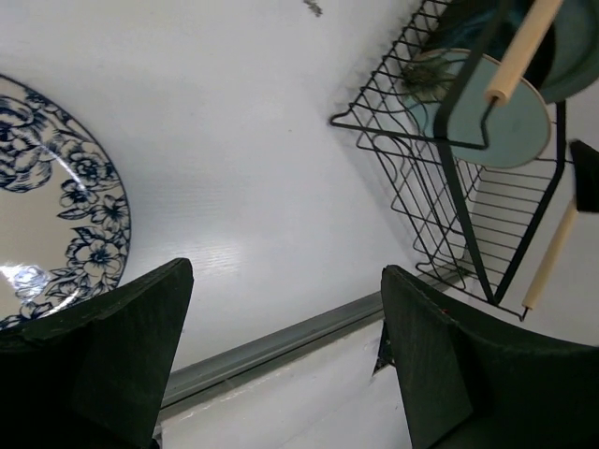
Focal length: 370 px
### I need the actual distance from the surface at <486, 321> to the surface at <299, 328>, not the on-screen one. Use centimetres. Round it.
~45cm.

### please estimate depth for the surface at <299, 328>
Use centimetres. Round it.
~51cm.

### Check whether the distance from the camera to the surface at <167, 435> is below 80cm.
Yep.

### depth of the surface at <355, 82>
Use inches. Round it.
~18in.

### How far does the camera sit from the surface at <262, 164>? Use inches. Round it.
~15in.

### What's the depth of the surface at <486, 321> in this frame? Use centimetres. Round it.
~9cm.

